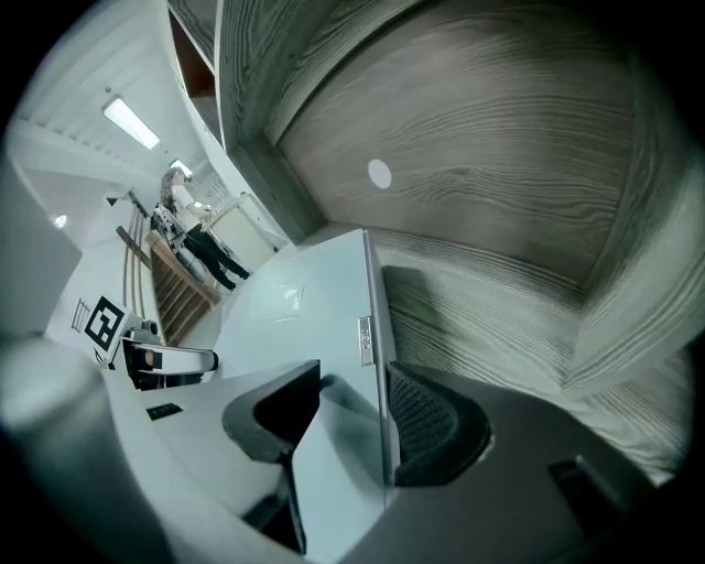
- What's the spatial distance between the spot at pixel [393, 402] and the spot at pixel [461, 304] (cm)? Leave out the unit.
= 13
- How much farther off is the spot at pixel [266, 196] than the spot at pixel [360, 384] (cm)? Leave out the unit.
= 31
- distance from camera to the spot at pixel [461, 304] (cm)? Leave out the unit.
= 17
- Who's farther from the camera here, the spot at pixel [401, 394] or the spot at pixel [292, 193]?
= spot at pixel [292, 193]
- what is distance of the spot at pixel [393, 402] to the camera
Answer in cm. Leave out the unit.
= 8
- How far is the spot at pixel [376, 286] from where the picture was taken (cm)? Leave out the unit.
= 14
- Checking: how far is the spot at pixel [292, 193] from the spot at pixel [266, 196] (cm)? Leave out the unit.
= 8
